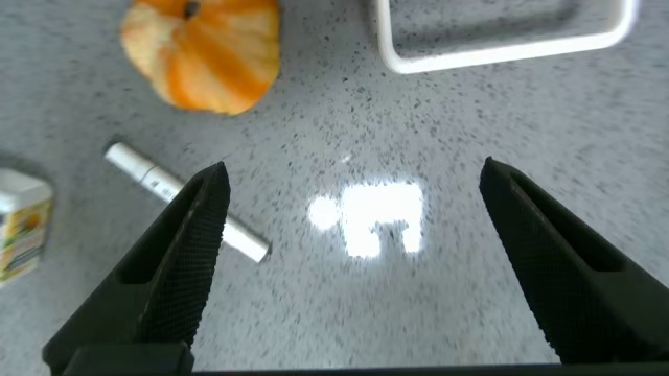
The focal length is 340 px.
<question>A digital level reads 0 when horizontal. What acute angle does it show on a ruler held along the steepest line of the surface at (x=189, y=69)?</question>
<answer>19°</answer>
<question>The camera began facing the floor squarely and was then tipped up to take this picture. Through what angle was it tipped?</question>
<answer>17°</answer>
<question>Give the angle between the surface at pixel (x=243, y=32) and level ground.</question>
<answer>29°</answer>
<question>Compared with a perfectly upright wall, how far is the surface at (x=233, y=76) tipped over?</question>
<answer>64°</answer>
